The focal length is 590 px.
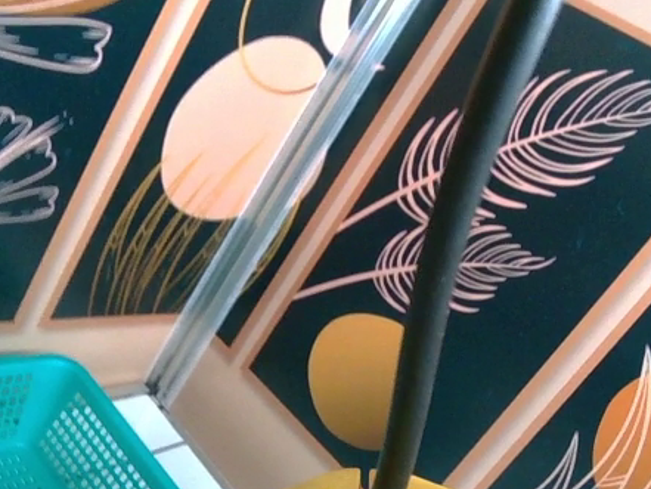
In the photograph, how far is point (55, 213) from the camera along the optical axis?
600 mm

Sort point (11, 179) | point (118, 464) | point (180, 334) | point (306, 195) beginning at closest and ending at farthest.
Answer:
point (11, 179), point (118, 464), point (306, 195), point (180, 334)

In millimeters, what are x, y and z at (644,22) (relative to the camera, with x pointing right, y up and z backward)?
(328, 227, -600)

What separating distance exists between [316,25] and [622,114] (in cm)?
35.3

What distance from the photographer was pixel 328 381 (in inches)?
30.53

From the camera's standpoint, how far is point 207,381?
88.3cm

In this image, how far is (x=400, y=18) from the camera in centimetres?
73.4

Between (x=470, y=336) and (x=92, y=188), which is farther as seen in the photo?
(x=470, y=336)

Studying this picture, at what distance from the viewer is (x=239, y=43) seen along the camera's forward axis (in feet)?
2.085

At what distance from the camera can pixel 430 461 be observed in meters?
0.695

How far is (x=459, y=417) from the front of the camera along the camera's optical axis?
67.9 cm

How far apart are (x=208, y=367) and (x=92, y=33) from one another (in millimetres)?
518

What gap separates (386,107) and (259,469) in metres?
0.531

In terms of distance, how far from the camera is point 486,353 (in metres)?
0.667

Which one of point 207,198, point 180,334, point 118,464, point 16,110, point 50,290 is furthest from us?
point 180,334

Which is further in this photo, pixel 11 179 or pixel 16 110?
pixel 11 179

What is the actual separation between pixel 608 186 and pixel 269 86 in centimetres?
39.7

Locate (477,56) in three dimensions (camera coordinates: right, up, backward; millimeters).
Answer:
(178, 218, -690)

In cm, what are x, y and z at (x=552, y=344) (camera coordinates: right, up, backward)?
(25.2, -11.1, -62.9)

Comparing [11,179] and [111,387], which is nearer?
[11,179]

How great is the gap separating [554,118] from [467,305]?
0.229 meters

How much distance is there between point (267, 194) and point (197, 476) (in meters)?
0.388

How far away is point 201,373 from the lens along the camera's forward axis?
0.889 metres
